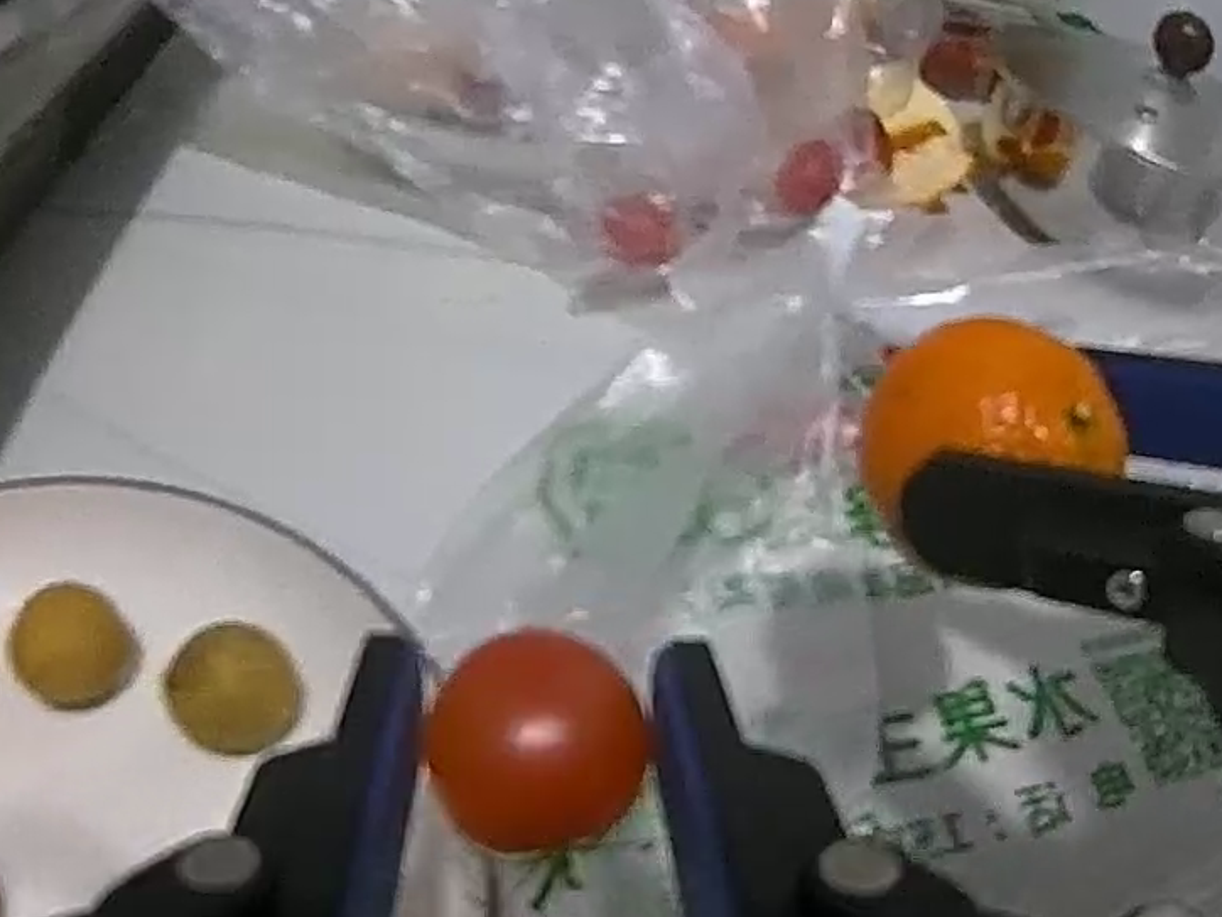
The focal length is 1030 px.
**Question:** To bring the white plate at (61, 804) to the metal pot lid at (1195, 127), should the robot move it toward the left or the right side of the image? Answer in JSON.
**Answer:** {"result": "right"}

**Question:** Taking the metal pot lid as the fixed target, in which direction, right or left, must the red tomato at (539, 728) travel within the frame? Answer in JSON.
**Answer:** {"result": "right"}

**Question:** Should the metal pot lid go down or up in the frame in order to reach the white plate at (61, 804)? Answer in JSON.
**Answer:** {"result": "down"}

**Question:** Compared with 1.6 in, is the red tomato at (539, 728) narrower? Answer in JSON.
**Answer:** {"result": true}

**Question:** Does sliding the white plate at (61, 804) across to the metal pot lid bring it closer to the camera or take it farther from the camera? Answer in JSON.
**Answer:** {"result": "farther"}

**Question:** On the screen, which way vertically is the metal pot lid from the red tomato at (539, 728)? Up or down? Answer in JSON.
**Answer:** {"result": "up"}

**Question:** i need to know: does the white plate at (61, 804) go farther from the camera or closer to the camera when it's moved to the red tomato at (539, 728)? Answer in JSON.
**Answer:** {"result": "closer"}

